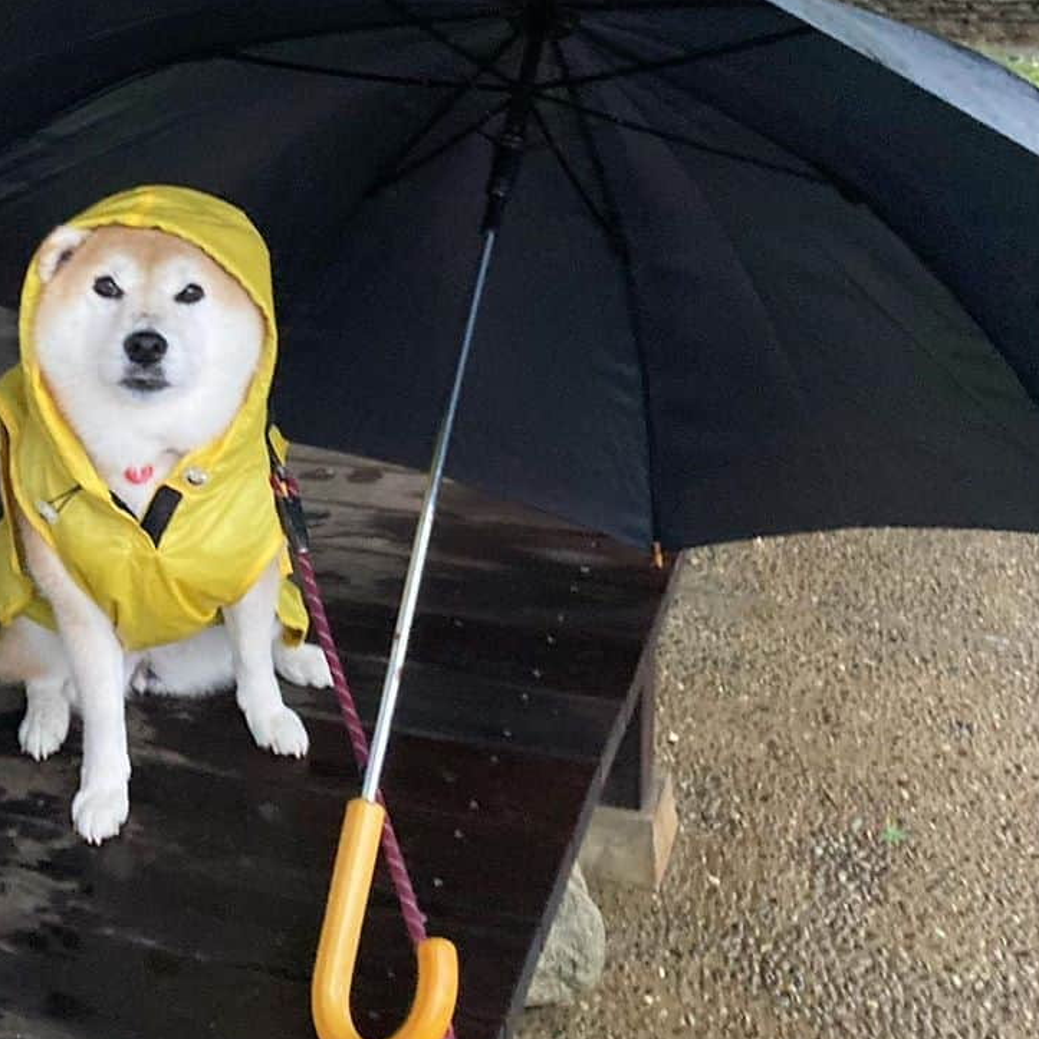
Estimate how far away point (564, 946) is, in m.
2.43
